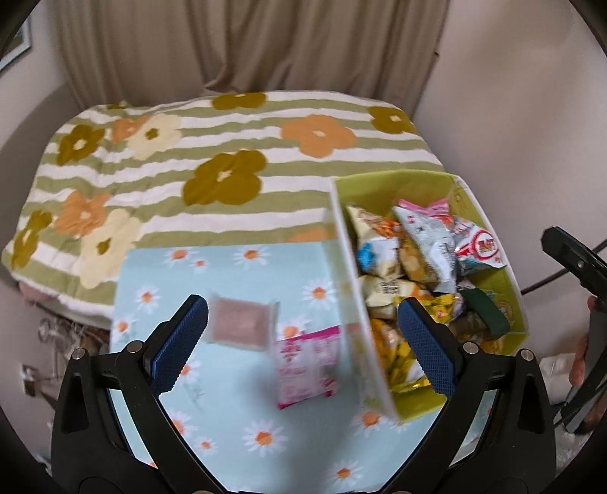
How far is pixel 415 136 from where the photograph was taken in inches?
35.92

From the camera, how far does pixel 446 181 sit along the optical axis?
0.351 m

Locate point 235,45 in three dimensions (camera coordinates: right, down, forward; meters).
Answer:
(-0.338, -0.923, 0.844)

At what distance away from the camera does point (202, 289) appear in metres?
0.339

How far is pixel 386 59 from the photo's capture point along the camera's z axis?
0.987m

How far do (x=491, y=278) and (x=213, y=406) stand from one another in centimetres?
46.4

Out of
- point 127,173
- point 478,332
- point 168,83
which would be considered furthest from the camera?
point 168,83

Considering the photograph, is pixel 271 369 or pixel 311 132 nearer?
pixel 271 369

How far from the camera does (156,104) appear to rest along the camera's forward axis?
109.3 centimetres

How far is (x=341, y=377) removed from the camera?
283 mm

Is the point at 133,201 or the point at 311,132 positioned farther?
the point at 311,132

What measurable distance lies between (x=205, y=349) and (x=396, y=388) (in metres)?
0.263

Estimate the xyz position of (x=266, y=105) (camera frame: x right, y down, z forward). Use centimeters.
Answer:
(-16.8, -57.8, 94.4)

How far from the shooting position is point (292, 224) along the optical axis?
635 mm

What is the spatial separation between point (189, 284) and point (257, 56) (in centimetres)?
113.3

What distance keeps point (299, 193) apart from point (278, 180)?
0.087 m

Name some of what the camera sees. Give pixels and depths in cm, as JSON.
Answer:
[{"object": "bed", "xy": [266, 160], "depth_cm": 77.0}, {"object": "daisy-print cloth", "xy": [243, 274], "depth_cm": 36.1}, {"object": "pink packet", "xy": [307, 365], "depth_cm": 26.6}, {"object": "brown packet", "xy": [243, 323], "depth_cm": 28.7}]

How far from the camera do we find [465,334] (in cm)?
26.1
